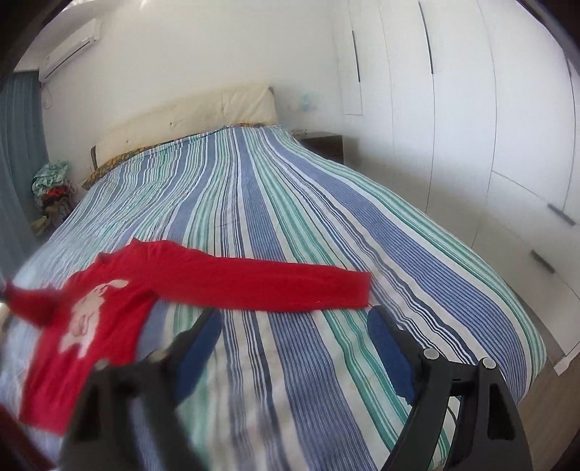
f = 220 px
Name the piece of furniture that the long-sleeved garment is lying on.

the bed

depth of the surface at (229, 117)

1.411 m

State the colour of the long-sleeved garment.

red

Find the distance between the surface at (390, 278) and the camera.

0.292 m

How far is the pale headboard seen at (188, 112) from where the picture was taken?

1.327 m

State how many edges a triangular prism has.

nine

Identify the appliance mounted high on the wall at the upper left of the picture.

an air conditioner

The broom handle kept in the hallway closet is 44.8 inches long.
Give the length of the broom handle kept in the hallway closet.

The broom handle is 44.8 inches long.

